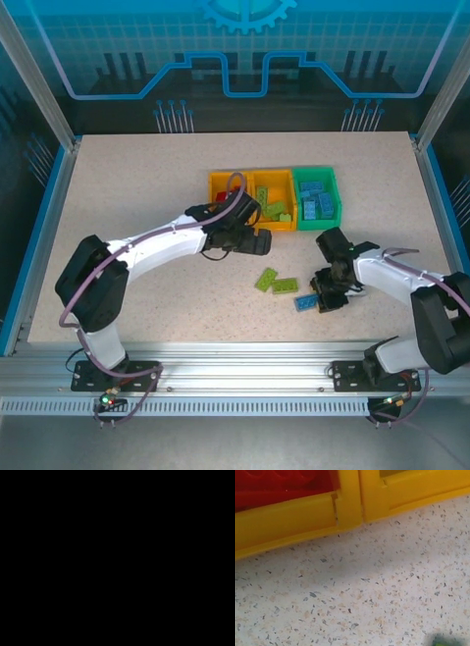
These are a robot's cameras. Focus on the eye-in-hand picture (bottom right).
Question: Tell me how far into the scene the point at (245, 590) sits, measured from the camera. In centimeters, please. Leave out the unit.
Answer: 17.0

Question: Tell me the distance from the viewpoint to the point at (328, 599). In centimeters, please. Leave out the unit.
Answer: 17.6

Question: Give me the depth of the point at (384, 541). In centimeters, please. Leave out the unit.
Answer: 18.3

Question: Guess how far the point at (448, 592) is from the lens. In centimeters, please. Leave out the unit.
Answer: 18.5

Question: Camera-to-point at (309, 515) range? In centimeters, please. Leave out the unit.
Answer: 13.6

Question: need distance the point at (384, 541) to the point at (328, 599)
In centimeters, please. Leave out the unit.
Answer: 6.1

Question: What is the depth value of the point at (358, 523)? In centimeters, please. Leave out the unit.
Answer: 14.8

Question: What distance separates the point at (387, 612) from the camera? In centimeters, please. Leave out the unit.
Answer: 17.9

